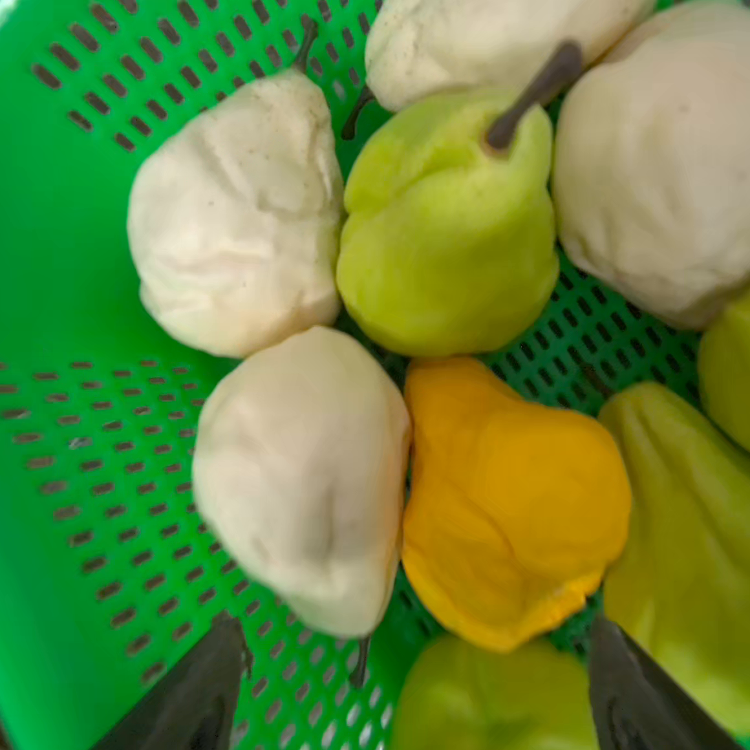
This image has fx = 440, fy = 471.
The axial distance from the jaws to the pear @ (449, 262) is 5.7 cm.
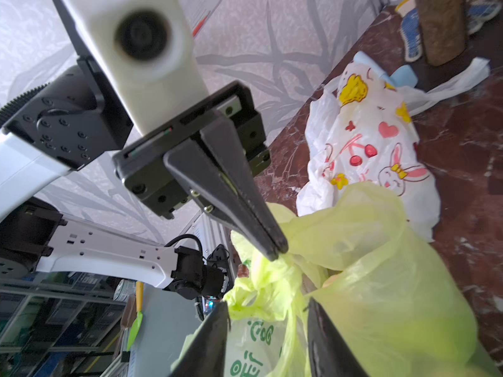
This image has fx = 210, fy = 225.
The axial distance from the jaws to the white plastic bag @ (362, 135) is 28.7 cm.
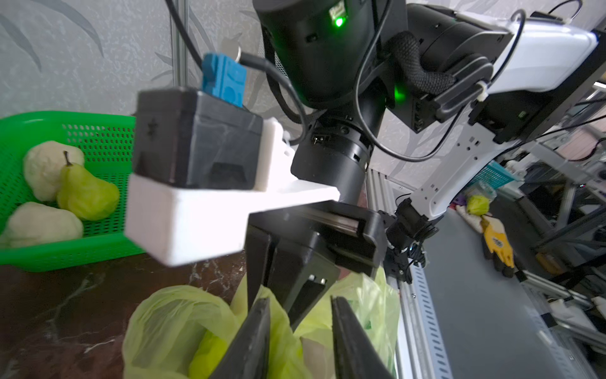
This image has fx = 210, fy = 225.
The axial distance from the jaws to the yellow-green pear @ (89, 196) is 22.5 cm.
